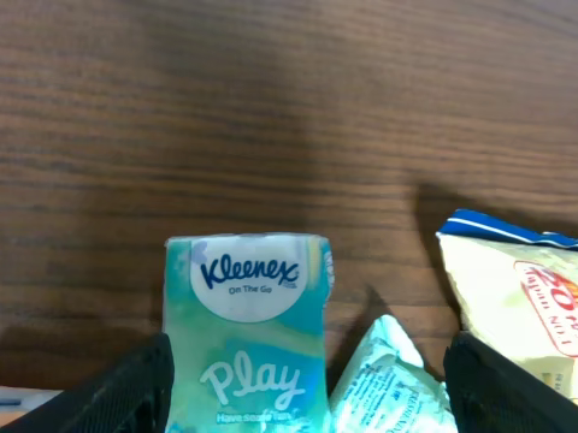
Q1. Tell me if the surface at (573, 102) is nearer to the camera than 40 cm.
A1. Yes.

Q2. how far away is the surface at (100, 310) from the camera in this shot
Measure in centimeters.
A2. 13.6

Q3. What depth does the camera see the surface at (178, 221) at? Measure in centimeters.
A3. 14.8

